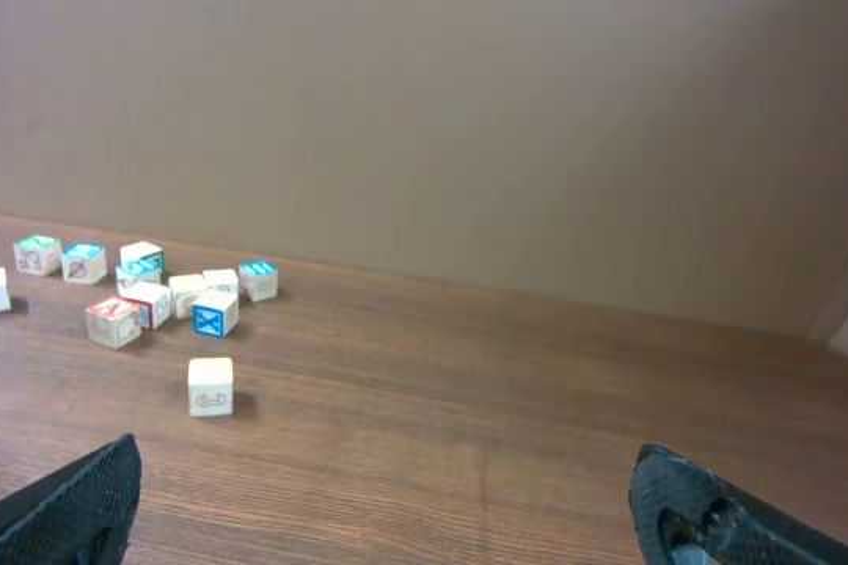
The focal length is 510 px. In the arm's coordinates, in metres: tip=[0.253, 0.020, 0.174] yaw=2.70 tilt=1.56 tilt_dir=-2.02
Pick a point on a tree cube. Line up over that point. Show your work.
Tree cube: at (113, 314)
Spot straight below the gripper: below the image
Gap right in the image ≈ -0.206 m
Gap up in the image ≈ 0.296 m
Image right, in the arm's axes = (cos(yaw), sin(yaw)) = (cos(2.70), sin(2.70)) = (-0.904, 0.427)
Image up, in the arm's axes = (-sin(yaw), cos(yaw)) = (-0.427, -0.904)
Move = gap right × image right + gap up × image up = -0.206 × (-0.904, 0.427) + 0.296 × (-0.427, -0.904) = (0.060, -0.356) m
Goal = tip + move = (0.253, 0.020) + (0.060, -0.356) = (0.313, -0.336) m
Distance to move = √(0.060² + (-0.356)²) = 0.361 m
Already lined up (within 0.02 m)? 0.361 ≥ 0.02, so no
